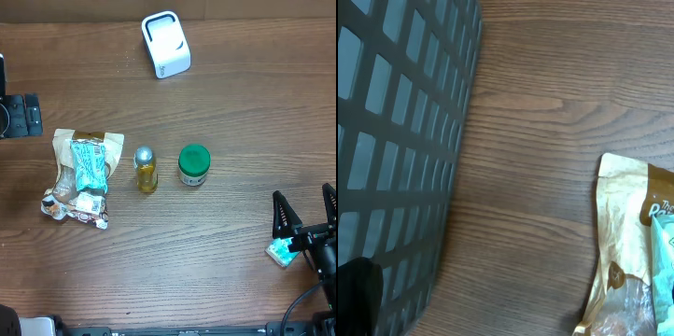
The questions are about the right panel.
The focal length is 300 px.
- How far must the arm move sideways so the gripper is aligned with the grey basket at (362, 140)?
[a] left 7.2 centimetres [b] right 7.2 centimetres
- [a] left 7.2 centimetres
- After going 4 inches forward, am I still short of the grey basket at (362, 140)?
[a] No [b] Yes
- [a] No
